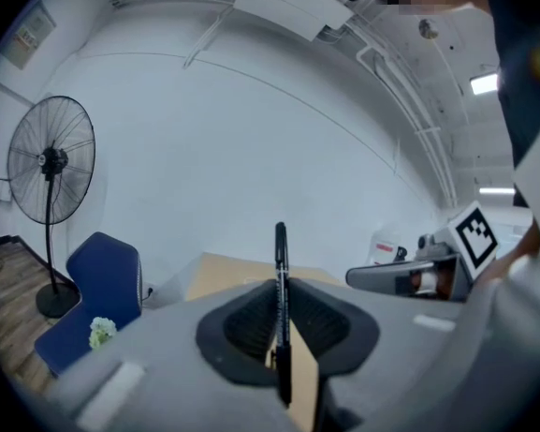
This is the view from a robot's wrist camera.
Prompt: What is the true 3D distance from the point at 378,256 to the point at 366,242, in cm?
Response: approx. 21.6 centimeters

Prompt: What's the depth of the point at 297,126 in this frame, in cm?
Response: approx. 102.3 centimeters

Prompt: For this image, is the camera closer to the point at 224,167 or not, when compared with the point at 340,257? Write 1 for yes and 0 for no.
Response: 1

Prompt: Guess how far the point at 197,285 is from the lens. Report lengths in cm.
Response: approx. 53.7 centimeters

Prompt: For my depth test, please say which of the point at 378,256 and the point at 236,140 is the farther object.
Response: the point at 378,256

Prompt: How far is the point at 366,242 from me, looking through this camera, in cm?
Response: approx. 140.6 centimeters

